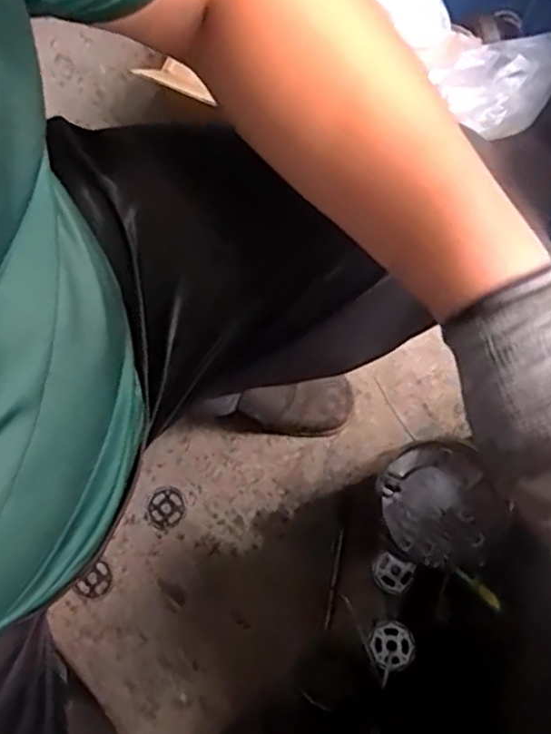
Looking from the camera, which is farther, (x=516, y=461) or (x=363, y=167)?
(x=363, y=167)

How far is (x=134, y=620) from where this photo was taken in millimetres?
799

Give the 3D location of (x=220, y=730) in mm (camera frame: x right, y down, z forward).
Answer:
(-63, 410, 780)

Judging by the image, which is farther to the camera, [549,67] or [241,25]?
[549,67]

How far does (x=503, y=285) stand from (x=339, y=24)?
0.15m

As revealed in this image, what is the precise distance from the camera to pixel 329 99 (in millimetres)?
341

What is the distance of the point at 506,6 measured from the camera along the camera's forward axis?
0.93 metres

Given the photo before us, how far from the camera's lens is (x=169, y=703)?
0.78 meters

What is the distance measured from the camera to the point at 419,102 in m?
0.32

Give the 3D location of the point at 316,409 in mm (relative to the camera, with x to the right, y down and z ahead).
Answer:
(48, 51, 820)

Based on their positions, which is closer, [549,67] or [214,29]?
[214,29]

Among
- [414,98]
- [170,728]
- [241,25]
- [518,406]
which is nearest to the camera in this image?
[518,406]

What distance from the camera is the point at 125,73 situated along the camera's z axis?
39.20 inches

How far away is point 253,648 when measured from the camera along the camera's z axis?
0.79m

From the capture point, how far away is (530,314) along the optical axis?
281 mm

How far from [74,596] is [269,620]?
230mm

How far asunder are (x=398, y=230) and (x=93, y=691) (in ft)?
2.17

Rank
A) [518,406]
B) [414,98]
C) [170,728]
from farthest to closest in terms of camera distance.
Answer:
[170,728], [414,98], [518,406]

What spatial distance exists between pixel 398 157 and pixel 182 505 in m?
0.60

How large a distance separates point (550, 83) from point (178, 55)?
584mm

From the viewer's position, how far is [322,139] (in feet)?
1.15

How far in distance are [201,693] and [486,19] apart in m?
0.94

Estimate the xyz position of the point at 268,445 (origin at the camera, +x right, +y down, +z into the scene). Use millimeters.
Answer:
(-9, 98, 852)
